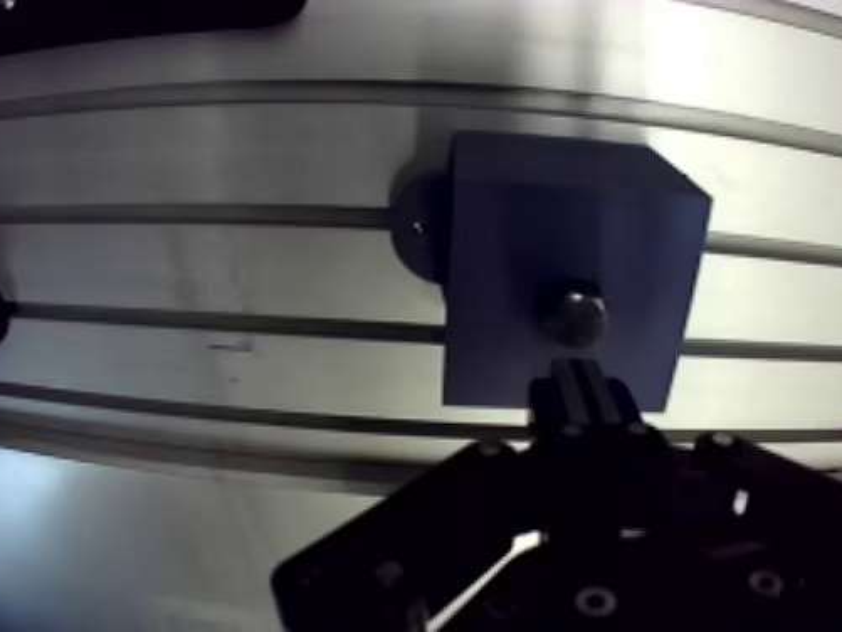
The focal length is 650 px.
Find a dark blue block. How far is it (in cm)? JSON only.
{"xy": [575, 209], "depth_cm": 17.6}
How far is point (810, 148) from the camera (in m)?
0.238
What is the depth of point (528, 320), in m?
0.190
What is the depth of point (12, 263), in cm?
25.5
